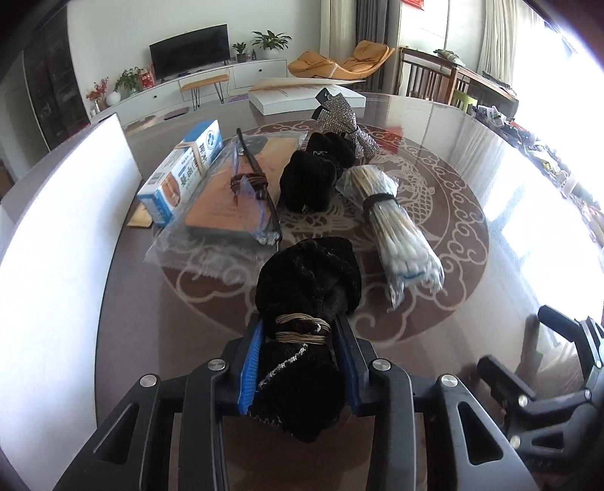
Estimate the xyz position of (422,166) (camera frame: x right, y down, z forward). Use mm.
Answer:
(162, -122, 249)

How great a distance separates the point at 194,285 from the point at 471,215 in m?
0.28

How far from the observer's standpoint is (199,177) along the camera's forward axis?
0.22 meters

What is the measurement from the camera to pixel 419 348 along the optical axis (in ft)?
0.42

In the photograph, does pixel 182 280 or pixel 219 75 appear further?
pixel 219 75

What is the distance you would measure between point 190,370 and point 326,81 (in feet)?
1.74

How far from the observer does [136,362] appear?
0.12 m

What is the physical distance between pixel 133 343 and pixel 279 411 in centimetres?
11.7

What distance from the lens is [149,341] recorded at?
0.424 ft

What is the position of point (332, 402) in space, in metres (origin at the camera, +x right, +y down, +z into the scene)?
(0.015, 0.061, 0.086)

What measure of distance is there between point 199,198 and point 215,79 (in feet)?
7.84

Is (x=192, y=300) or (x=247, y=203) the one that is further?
(x=247, y=203)

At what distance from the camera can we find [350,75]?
4.734 feet

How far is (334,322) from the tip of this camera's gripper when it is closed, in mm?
29

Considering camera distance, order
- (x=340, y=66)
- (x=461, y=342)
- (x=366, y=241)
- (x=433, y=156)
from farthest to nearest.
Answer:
(x=340, y=66) → (x=433, y=156) → (x=366, y=241) → (x=461, y=342)

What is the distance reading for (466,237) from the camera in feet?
0.60

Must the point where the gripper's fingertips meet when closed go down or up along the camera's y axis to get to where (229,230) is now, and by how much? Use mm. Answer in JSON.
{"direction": "up", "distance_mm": 58}

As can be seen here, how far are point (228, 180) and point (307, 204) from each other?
0.08 metres

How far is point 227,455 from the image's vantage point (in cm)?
9.2

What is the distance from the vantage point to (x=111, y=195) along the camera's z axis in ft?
0.55

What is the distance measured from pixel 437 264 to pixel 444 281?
0.153 ft

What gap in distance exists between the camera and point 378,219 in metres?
0.15

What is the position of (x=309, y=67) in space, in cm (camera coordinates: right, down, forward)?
(10.5, -157.3, 140.2)

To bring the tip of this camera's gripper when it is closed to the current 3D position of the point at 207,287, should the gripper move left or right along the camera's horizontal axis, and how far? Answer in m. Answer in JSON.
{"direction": "left", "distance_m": 0.063}

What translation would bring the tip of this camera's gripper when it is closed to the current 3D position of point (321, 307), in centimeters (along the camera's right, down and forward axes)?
(1.3, -1.2, -1.7)

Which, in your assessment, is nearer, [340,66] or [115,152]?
[115,152]

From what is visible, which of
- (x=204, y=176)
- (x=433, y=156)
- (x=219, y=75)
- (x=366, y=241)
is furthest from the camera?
(x=219, y=75)
